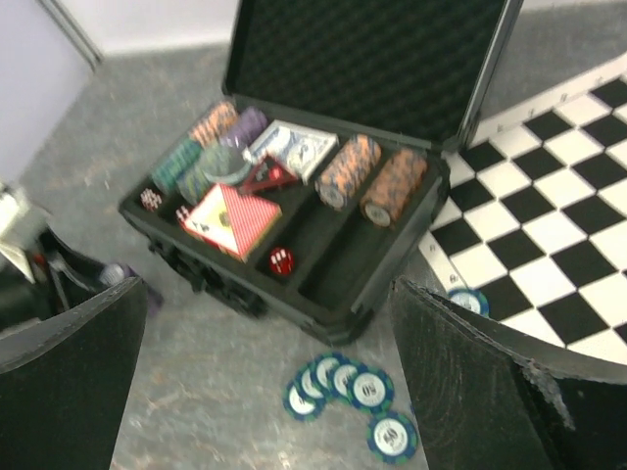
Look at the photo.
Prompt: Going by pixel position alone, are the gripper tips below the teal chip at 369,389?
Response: no

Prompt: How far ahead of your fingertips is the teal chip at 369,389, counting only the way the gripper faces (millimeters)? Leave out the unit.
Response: 46

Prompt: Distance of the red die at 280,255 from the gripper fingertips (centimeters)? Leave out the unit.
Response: 25.6

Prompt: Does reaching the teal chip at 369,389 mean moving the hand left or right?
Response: right

